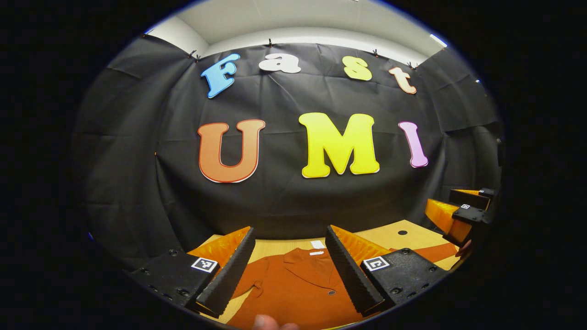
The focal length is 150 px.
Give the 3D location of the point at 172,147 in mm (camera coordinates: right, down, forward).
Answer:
(-600, -123, 550)

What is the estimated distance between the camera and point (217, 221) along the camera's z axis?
0.601 m

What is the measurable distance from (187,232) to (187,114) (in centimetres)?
71.1

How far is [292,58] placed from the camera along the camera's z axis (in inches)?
23.94

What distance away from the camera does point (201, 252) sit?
0.252 ft

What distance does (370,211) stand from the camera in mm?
578

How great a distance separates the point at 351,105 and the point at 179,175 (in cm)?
90.6

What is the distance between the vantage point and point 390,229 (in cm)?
56.0

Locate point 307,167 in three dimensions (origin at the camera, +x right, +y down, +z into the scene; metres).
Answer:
(0.059, -0.006, 0.569)

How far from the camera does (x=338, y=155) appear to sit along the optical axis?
1.869 feet

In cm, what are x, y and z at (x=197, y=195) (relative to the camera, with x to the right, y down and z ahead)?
(-43.6, 13.8, 57.0)

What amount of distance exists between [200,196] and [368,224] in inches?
31.94

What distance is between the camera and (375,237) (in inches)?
20.57

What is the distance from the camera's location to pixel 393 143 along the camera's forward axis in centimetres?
56.9

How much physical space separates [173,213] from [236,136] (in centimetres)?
57.8

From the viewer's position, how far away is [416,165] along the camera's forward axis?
1.846 feet

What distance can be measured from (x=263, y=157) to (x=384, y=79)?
0.900m

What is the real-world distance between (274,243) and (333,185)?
39.7 centimetres
